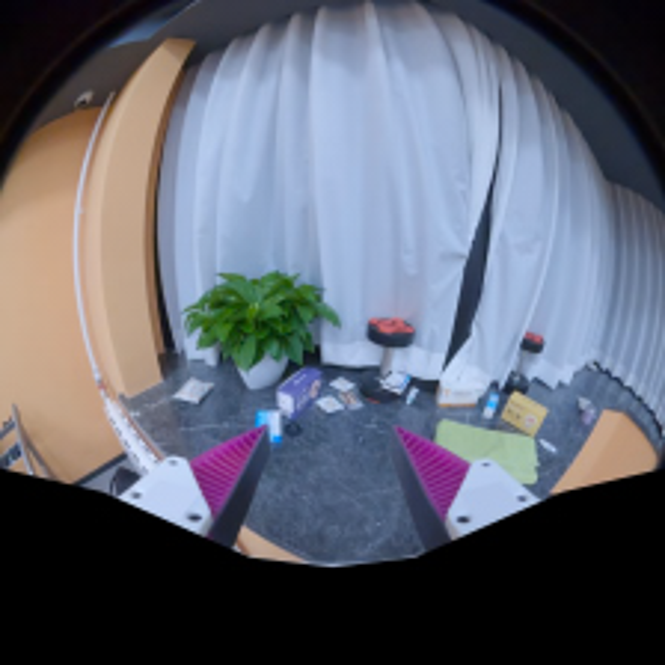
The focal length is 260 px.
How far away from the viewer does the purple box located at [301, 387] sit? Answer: ~77.8 centimetres
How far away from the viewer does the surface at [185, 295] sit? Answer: ~87.8 centimetres
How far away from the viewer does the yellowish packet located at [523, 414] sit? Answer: ~69.5 centimetres
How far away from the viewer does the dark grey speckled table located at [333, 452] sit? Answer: ~65.3 centimetres
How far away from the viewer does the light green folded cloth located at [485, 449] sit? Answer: ~61.3 centimetres
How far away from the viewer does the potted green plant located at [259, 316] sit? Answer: ~65.8 centimetres
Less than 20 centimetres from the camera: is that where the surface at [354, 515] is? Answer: no
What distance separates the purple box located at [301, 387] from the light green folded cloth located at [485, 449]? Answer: ~60.1 centimetres
